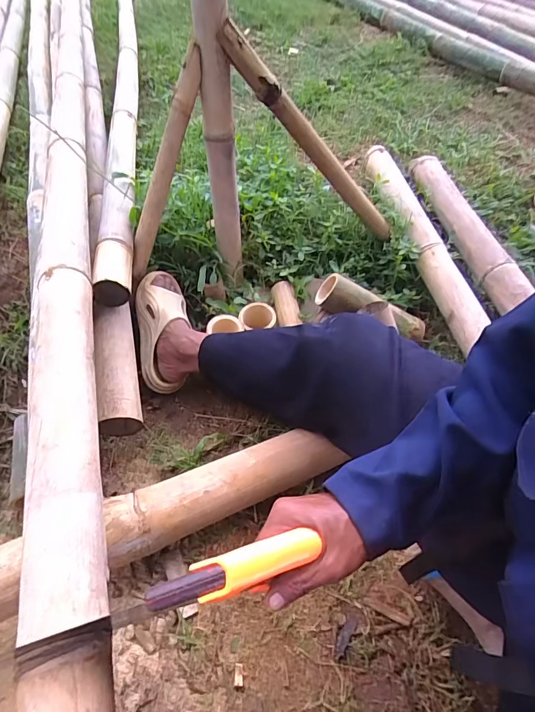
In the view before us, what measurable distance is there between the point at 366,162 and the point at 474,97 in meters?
0.588

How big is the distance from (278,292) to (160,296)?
0.872ft

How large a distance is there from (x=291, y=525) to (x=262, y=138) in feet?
4.164

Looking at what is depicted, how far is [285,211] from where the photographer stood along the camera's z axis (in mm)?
1015

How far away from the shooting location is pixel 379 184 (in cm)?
95.5

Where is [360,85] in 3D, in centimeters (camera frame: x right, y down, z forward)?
(32.9, -95.9, 143.6)

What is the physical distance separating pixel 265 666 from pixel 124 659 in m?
0.196

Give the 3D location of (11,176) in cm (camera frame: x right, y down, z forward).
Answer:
(-72.3, -50.7, 114.6)

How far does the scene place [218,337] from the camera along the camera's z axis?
77.0 centimetres

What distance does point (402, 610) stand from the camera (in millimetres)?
626

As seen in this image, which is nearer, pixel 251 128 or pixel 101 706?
pixel 101 706

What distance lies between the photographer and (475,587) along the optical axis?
0.448m

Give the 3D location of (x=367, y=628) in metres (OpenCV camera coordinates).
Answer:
(0.151, 0.411, 0.612)

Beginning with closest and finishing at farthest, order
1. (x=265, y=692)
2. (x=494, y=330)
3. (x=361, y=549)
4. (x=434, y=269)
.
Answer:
(x=361, y=549), (x=494, y=330), (x=265, y=692), (x=434, y=269)

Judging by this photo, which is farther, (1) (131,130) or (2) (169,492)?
(1) (131,130)

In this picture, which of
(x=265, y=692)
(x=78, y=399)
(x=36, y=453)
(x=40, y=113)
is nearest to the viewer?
(x=36, y=453)

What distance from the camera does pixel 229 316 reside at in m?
0.842

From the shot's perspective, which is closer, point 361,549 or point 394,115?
point 361,549

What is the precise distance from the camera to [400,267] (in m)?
0.932

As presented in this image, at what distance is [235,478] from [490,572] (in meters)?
0.354

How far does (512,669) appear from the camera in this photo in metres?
0.339

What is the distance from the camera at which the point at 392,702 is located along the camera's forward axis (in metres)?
0.544

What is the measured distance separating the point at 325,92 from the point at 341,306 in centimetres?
95.5
